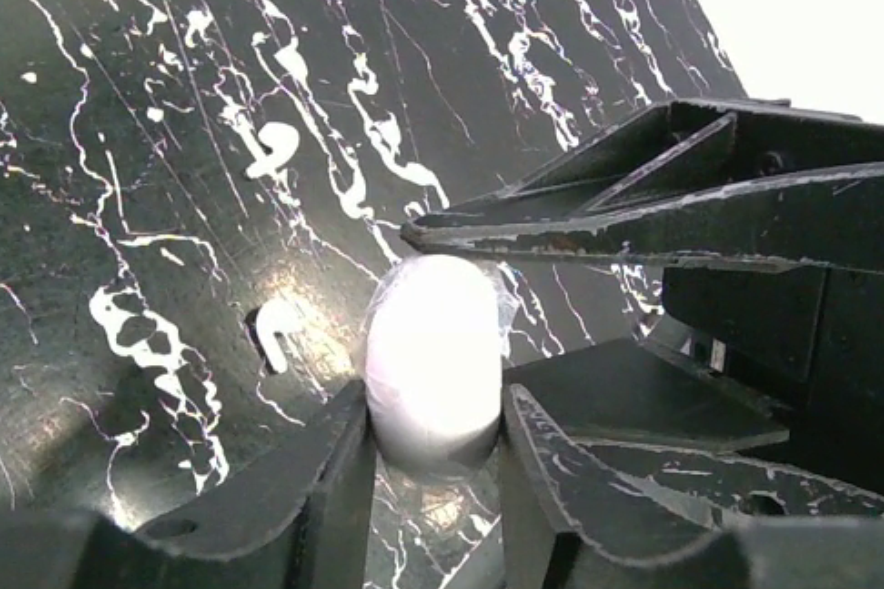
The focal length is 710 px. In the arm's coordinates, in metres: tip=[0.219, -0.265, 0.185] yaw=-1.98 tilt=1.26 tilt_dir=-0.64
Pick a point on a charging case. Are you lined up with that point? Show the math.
Charging case: pixel (433, 346)
Where the gripper would land, going straight down: (180, 462)
Offset right in the picture: about -0.013 m (as if seen from straight overhead; perspective puts the point's pixel right of the landing spot)
Offset up in the picture: about 0.005 m
Picture right, in the arm's axes = (cos(yaw), sin(yaw)) = (cos(-1.98), sin(-1.98)) = (-0.398, -0.917)
Picture up, in the arm's axes = (-sin(yaw), cos(yaw)) = (0.917, -0.398)
Move = offset right * picture right + offset up * picture up = -0.013 * (-0.398, -0.917) + 0.005 * (0.917, -0.398) = (0.010, 0.010) m
Goal = tip + move = (0.219, -0.265) + (0.010, 0.010) = (0.229, -0.255) m
Distance to move = sqrt(0.010^2 + 0.010^2) = 0.014 m
Lined up (within 0.02 m)? 0.014 < 0.02, so yes
